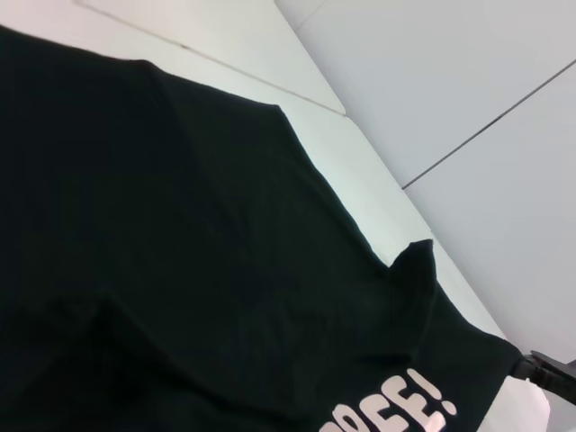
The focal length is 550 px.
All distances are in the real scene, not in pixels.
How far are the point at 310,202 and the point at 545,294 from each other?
55.1cm

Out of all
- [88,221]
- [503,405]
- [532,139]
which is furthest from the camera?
[532,139]

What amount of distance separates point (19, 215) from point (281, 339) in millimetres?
192

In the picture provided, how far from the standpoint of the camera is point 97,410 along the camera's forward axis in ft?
0.839

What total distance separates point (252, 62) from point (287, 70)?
0.122m

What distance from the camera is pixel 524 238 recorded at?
3.025 feet

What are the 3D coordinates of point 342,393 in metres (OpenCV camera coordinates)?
(0.043, 0.124, 0.391)

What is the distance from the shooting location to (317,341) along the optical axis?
0.420 meters

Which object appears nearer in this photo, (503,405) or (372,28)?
(503,405)

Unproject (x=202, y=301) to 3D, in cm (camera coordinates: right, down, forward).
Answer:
(-5.2, 5.3, 35.5)

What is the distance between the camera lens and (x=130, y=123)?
1.369ft

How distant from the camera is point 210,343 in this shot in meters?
0.335

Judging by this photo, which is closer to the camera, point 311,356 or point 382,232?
point 311,356

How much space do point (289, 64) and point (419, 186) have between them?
321 mm

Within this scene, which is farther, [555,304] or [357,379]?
[555,304]

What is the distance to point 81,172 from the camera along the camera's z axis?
345mm

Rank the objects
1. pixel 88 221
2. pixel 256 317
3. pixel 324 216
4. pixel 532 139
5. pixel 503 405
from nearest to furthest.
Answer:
pixel 88 221
pixel 256 317
pixel 324 216
pixel 503 405
pixel 532 139

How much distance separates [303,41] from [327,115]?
0.851 feet

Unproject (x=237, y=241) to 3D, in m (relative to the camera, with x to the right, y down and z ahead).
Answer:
(-0.035, 0.018, 0.425)

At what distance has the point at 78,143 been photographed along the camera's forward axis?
1.177 ft

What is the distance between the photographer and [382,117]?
1.013m

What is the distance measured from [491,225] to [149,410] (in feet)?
2.616

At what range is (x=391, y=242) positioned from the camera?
2.413ft
